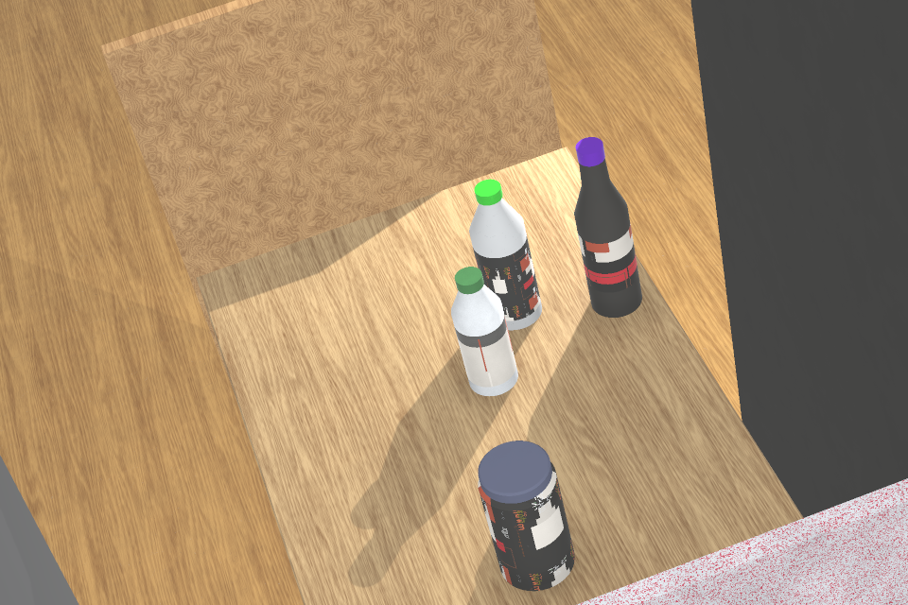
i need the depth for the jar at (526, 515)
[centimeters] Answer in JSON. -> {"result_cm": 177}
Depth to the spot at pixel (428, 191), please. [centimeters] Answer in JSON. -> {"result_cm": 244}
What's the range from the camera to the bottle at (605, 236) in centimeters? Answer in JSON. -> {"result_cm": 204}
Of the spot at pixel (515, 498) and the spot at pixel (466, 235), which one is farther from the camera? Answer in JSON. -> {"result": "spot at pixel (466, 235)"}
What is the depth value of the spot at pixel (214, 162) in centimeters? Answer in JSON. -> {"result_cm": 231}
